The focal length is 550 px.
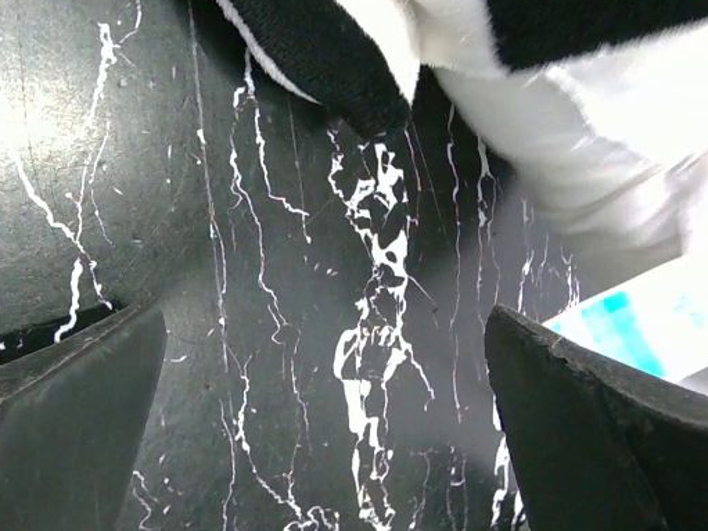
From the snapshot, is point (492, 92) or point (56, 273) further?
point (492, 92)

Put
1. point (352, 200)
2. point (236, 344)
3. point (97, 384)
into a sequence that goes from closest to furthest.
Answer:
point (97, 384) < point (236, 344) < point (352, 200)

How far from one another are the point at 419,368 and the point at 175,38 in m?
0.190

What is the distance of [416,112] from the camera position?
9.96 inches

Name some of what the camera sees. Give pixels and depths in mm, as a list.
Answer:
- pillowcase [297,25]: 147 mm

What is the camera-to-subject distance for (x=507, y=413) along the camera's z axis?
131 millimetres

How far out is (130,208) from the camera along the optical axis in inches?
5.73

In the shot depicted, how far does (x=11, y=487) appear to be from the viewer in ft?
0.259

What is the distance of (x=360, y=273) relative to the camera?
9.09 inches

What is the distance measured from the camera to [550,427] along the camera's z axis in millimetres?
106

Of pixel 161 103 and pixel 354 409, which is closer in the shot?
pixel 161 103

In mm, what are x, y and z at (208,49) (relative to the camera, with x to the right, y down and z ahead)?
(-44, -66, 160)

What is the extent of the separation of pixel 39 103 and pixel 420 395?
216 mm

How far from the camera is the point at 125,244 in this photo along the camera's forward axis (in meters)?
0.145

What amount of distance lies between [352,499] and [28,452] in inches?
7.13

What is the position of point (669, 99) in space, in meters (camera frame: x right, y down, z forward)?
(0.105, -0.055, 0.182)

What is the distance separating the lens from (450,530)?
1.052 ft

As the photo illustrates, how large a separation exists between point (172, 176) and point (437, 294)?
0.543 feet
